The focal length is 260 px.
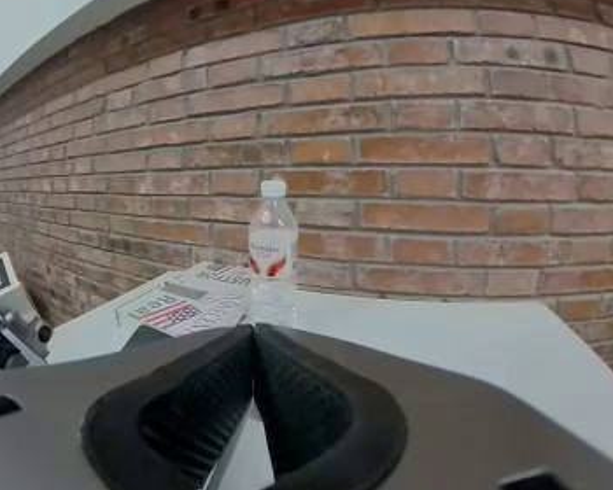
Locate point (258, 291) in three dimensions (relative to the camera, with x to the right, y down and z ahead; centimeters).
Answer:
(-6.4, 6.4, 36.0)

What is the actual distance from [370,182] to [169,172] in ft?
1.479

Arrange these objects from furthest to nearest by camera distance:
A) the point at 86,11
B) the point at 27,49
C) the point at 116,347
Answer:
the point at 27,49, the point at 86,11, the point at 116,347

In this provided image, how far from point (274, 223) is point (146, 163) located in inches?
17.93

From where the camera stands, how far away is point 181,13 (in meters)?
0.434

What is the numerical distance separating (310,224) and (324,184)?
0.268 feet

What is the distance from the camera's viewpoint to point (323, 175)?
484 millimetres

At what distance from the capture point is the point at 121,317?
13.88 inches

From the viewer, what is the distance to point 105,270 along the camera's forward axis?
2.279 ft

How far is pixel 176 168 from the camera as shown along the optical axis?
54.5cm

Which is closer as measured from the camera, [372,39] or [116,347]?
[116,347]

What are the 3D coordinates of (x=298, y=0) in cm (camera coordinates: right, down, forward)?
(0.7, -47.5, 39.2)

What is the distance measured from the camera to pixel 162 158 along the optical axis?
1.794ft

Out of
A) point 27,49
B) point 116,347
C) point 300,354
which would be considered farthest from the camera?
point 27,49

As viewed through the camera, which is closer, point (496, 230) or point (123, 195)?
point (496, 230)

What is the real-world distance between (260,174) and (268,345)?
0.456 metres

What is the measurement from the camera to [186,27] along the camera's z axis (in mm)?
444

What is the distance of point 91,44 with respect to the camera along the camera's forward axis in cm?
49.9

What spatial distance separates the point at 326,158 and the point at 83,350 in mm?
513

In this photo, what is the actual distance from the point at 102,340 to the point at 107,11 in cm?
76.2

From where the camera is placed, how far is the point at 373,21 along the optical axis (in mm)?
385

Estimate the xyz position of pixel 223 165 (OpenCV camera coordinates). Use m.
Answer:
(-0.173, -0.166, 0.519)

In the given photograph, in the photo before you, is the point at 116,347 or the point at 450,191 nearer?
the point at 116,347
